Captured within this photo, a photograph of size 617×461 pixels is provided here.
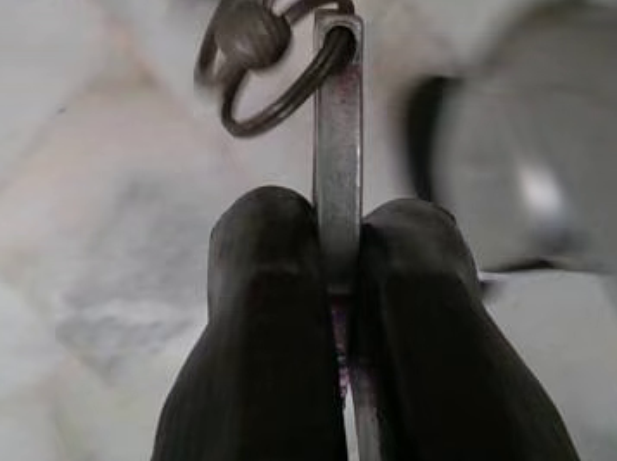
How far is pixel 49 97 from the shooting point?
62.1 cm

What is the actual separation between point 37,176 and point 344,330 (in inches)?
24.11

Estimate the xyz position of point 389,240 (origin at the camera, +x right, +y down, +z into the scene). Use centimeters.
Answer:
(1.0, 0.1, 8.5)

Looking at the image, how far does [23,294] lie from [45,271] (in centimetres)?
3.4

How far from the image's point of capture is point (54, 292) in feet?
2.213

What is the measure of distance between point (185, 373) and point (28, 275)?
2.140ft

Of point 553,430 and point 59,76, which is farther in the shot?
point 59,76

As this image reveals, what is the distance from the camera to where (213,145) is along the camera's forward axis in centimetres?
62.9

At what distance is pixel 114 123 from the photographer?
62.6 cm

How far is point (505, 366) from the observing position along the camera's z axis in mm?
67

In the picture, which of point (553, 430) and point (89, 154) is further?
point (89, 154)

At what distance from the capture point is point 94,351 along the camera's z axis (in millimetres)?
692

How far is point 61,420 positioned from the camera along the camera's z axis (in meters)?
0.719

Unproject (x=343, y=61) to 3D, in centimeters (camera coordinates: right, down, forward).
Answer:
(0.4, -2.1, 8.6)

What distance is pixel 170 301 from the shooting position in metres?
0.673

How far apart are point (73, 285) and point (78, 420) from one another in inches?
5.86

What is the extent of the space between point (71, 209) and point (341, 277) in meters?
0.604

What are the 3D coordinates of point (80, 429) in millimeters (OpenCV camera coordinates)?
(-235, 204, 721)

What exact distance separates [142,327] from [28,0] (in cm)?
31.9

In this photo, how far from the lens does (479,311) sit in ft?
0.241
